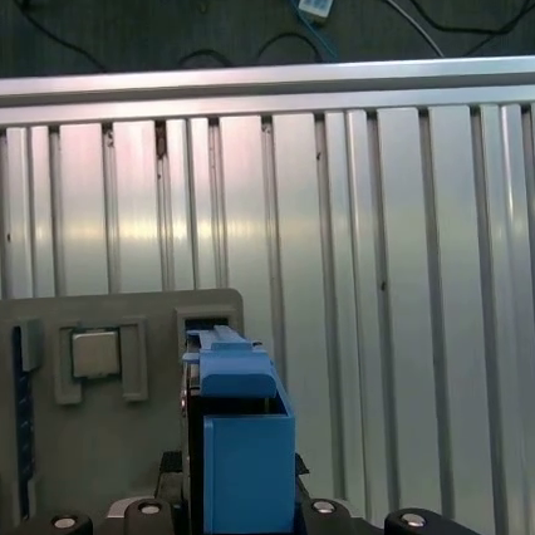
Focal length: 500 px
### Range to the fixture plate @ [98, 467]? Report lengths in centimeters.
35.8 centimeters

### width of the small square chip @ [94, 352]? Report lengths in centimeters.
3.2 centimeters

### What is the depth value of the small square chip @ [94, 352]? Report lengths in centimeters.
35.1 centimeters

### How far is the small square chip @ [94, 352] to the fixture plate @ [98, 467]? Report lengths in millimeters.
85 millimeters

